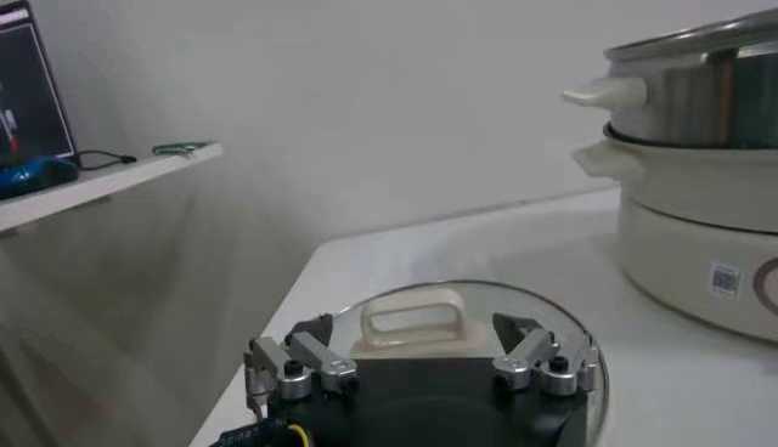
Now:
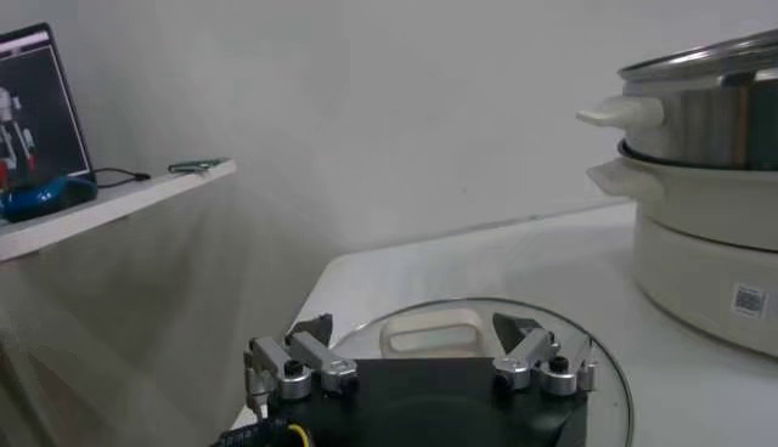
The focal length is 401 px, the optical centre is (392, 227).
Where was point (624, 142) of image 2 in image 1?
[609, 124]
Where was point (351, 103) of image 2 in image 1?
[340, 87]
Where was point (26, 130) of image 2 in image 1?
[7, 111]
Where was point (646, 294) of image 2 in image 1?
[629, 277]
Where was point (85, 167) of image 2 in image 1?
[70, 149]
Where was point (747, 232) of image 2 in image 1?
[725, 212]
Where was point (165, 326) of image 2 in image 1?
[155, 311]
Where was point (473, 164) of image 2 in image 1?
[463, 149]
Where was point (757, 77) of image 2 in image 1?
[740, 54]
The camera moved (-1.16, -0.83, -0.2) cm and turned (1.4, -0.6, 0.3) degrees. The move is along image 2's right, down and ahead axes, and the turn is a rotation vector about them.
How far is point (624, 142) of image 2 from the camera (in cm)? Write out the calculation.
Match in image 1: (609, 124)
Lens distortion: small
Corrected for the turn = (609, 124) rotated by (-1.4, 0.6, -0.3) degrees = (613, 133)
Disparity in x = 613 - 624 = -11 px
Pixels from centre = 613 - 392 = 221 px
Depth = (focal length * move right - pixels from centre * move ahead) / disparity = (401 * (-1.16) - 221 * (-0.2)) / (-11) = (-465.16 - (-44.2)) / (-11) = -420.96 / (-11) = 38.3 cm
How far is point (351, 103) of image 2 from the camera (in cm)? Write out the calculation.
Match in image 1: (340, 87)
Lens distortion: small
Corrected for the turn = (340, 87) rotated by (-1.4, 0.6, -0.3) degrees = (344, 98)
Disparity in x = 344 - 351 = -7 px, too small to triangulate
Depth ≈ 65.2 cm
